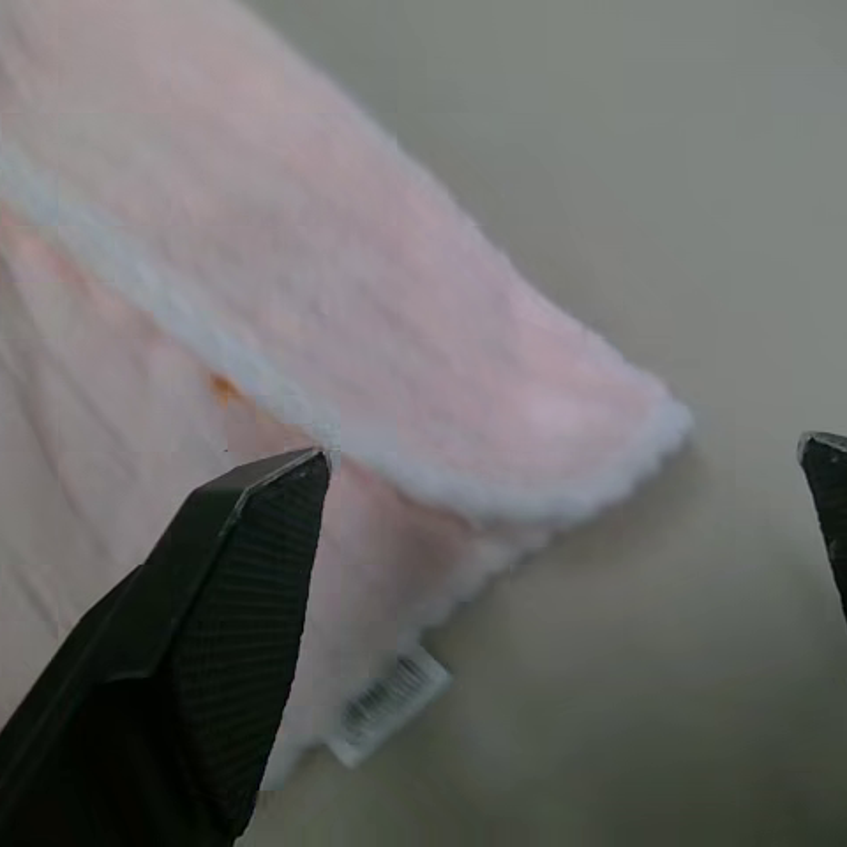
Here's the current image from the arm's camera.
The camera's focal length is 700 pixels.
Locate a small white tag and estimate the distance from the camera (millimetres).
<383, 703>, 122 millimetres
